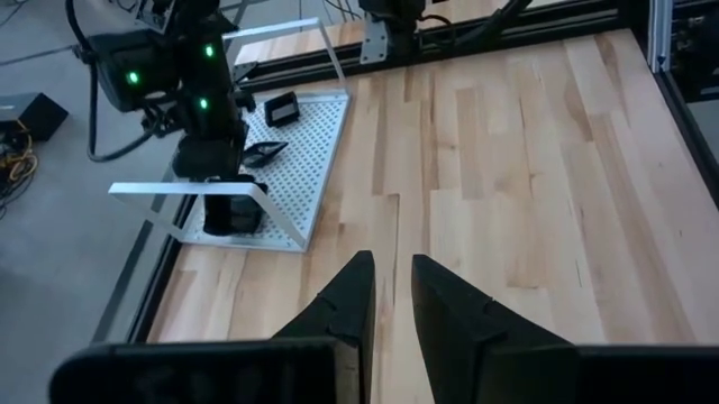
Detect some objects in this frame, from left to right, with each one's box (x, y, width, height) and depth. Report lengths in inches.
black box: [0, 93, 67, 48]; 101.9 in
yellow cable bundle: [0, 131, 38, 52]; 101.1 in
white perforated metal tray: [183, 91, 166, 160]; 23.4 in
black plastic part: [203, 174, 66, 62]; 21.5 in
black plastic part: [265, 92, 35, 35]; 26.4 in

